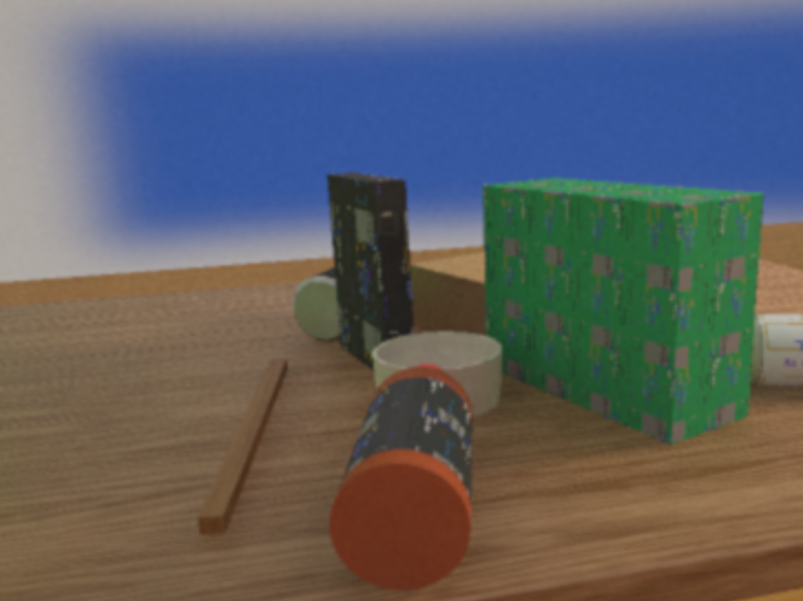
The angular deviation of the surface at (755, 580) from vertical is 0 deg.
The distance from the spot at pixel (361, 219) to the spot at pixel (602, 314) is 22 cm.
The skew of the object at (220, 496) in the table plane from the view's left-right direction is 89 deg.
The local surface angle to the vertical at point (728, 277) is 0 deg.
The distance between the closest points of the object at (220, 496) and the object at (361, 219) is 6 cm.
